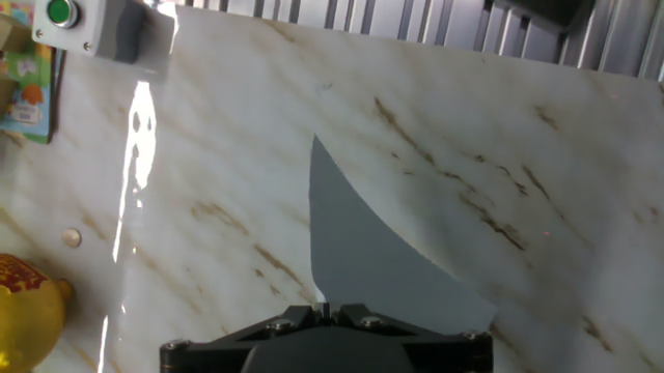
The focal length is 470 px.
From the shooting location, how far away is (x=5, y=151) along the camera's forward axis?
0.57 meters

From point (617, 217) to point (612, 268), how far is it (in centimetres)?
5.6

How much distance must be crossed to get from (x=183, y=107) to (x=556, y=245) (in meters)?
0.44

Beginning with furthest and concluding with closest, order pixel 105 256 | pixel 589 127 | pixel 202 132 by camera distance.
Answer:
pixel 105 256, pixel 202 132, pixel 589 127

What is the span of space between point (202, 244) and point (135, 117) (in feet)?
0.55

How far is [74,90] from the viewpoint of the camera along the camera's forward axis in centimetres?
55.0

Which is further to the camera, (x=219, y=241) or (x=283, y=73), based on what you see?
(x=219, y=241)

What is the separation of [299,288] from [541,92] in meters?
0.34

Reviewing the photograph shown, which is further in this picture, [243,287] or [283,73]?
[243,287]

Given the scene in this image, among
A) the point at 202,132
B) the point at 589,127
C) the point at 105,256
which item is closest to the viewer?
the point at 589,127

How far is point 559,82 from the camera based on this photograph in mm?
481

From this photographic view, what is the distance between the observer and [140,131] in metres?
0.55

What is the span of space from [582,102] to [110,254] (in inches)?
22.00

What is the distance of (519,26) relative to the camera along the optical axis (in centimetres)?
48.2

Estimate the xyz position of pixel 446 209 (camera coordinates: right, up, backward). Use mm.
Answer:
(122, -30, -512)

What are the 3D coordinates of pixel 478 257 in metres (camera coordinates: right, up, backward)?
(0.157, -0.083, -0.514)

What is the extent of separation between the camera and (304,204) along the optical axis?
53.3 centimetres

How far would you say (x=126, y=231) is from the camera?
565mm

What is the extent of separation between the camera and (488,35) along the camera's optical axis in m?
0.49

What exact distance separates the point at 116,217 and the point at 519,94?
478 millimetres

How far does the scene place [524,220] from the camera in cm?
50.3

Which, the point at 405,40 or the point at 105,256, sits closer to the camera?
the point at 405,40

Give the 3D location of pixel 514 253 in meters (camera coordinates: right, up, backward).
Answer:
(0.194, -0.077, -0.508)
